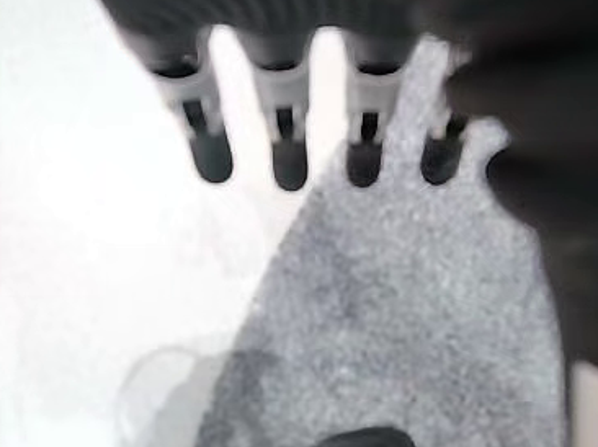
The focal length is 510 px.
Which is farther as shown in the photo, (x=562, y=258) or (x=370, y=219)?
(x=370, y=219)

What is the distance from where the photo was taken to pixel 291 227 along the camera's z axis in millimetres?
677

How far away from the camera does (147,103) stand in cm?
75.1

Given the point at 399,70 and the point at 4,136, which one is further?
the point at 4,136

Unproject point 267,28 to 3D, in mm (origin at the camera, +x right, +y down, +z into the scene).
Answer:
(-5, -31, 90)

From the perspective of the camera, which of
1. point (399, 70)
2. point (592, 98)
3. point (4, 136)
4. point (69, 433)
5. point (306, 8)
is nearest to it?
point (592, 98)

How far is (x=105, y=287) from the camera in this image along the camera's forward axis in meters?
0.65

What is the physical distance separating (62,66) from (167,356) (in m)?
0.45

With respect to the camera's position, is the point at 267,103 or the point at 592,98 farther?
the point at 267,103

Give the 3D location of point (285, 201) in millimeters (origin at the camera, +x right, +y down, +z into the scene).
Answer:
(-17, -27, 692)

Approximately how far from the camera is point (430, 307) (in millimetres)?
632

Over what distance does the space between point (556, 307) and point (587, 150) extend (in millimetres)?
21

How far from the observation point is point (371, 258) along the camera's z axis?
0.66m

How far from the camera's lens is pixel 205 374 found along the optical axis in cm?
60.2

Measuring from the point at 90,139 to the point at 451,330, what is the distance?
542mm

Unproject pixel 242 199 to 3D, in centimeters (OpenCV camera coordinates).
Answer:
(-7.3, -2.9, 69.3)

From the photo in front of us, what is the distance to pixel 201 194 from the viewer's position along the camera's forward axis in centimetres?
69.6

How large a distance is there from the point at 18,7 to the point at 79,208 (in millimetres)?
338

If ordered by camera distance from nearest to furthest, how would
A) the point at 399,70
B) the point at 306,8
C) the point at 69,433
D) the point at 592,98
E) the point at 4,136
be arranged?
the point at 592,98, the point at 306,8, the point at 399,70, the point at 69,433, the point at 4,136

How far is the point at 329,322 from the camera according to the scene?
62.5 centimetres

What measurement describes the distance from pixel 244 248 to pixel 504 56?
0.62 m

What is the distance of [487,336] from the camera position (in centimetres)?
61.5

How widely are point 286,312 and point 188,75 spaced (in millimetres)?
527
